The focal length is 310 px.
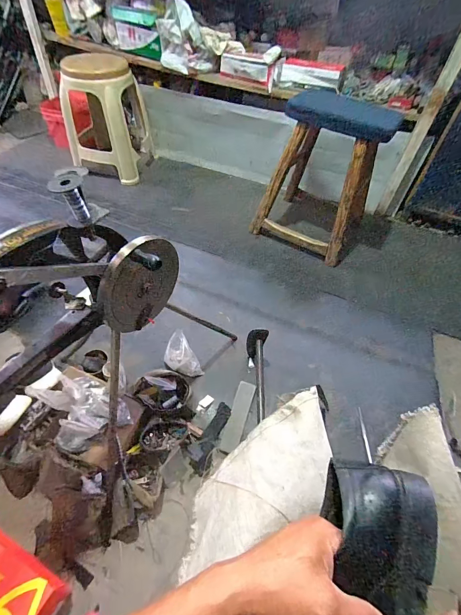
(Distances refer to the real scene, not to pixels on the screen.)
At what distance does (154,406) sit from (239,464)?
394mm

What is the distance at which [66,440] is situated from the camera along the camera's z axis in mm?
664

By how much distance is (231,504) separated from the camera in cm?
36.5

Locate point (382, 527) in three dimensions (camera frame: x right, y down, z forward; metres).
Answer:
(0.137, 0.198, 0.283)

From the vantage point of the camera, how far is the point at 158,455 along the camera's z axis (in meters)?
0.71

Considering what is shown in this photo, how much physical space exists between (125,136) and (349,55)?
34.91 inches

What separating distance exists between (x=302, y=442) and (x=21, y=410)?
0.59 m

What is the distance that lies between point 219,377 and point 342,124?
0.89m

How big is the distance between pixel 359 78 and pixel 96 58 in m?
0.95

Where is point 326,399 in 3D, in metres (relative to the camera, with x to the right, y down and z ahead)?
(0.271, 0.261, 0.886)

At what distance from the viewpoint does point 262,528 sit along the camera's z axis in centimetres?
33.1

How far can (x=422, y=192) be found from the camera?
1233mm

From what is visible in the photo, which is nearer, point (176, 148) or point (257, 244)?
point (257, 244)

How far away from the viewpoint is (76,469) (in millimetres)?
635

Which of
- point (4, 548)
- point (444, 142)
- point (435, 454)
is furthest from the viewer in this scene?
point (444, 142)

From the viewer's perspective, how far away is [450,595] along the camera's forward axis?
0.29 m

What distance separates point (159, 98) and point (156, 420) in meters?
1.42

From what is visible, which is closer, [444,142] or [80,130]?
[444,142]

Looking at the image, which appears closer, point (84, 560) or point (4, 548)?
point (4, 548)

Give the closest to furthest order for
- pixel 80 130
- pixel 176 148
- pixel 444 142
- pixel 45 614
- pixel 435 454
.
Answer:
pixel 435 454
pixel 45 614
pixel 444 142
pixel 80 130
pixel 176 148

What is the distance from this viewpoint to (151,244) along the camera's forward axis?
0.49 m

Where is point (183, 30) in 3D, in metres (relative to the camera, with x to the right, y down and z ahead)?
(-0.170, -0.995, 1.127)

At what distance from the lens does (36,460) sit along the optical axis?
662mm
